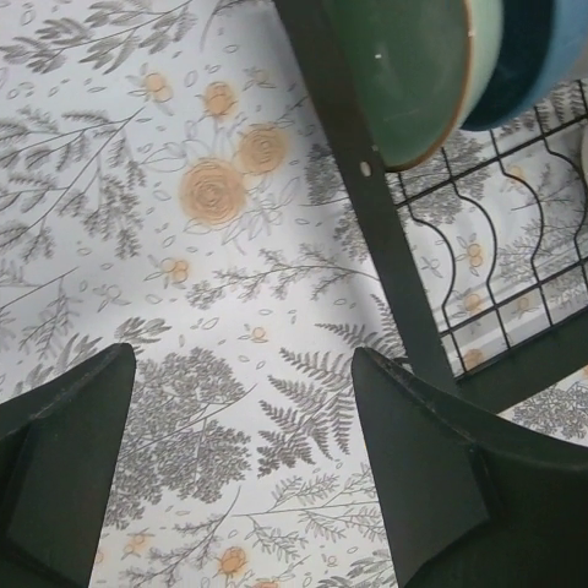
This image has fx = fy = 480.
- forward reach from the jaw tips to the green bowl near 415,74: 15 centimeters.
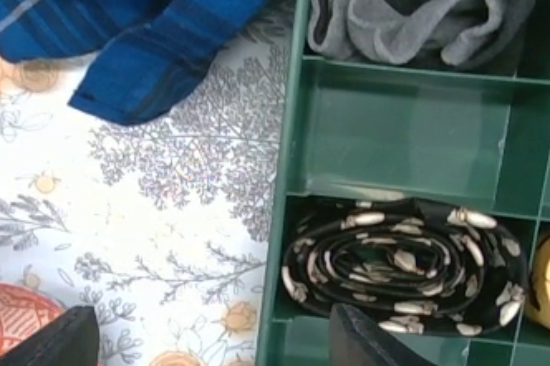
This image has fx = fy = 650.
- forward reach from the jaw tips to the green compartment tray near 423,130: 19 centimeters.
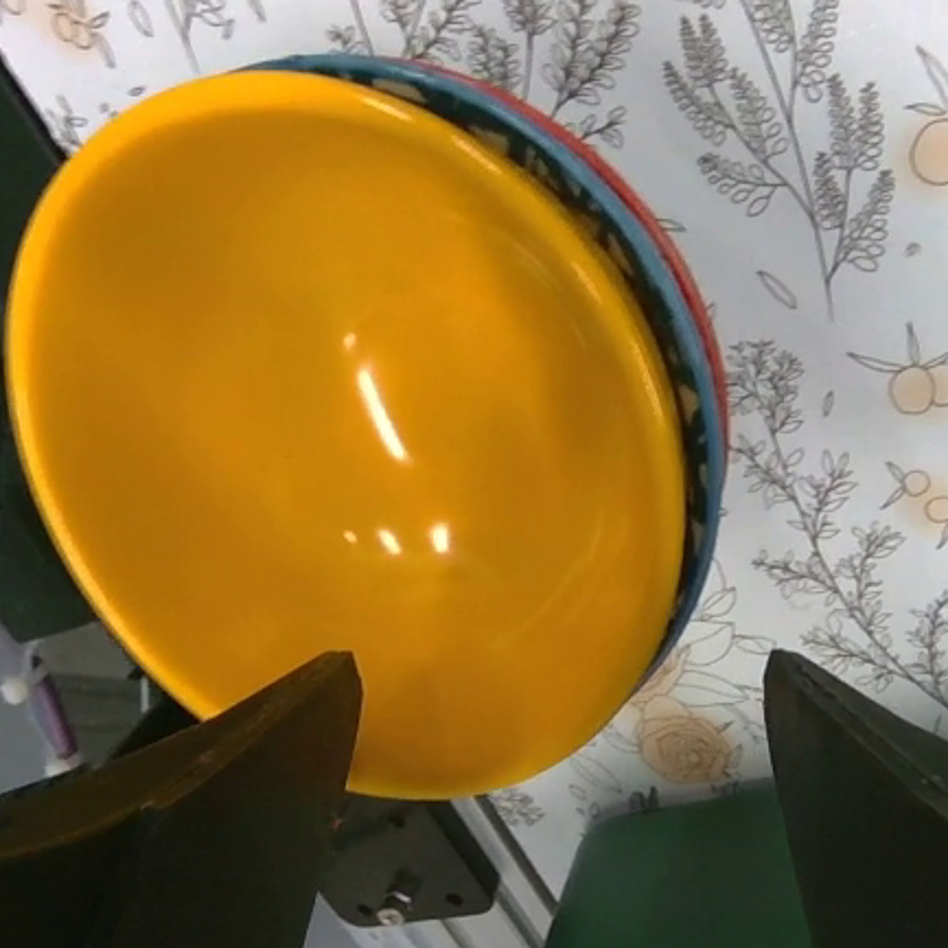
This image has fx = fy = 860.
- forward reach from the jaw tips to the orange bowl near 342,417: 4 centimeters.
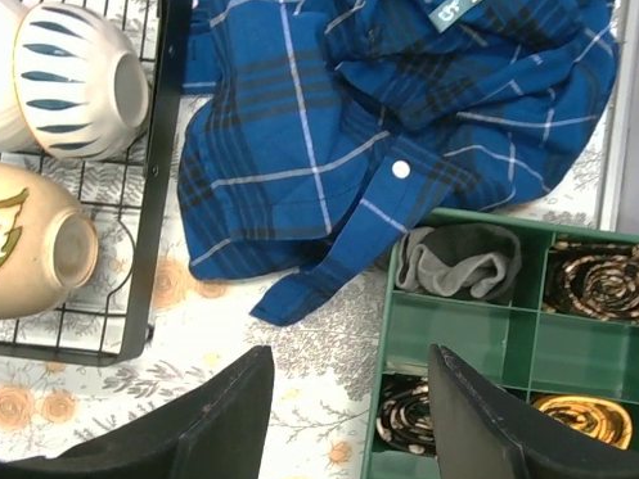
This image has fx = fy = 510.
- forward reach from the jaw tips to the striped bowl near 77,81: 24 centimeters.
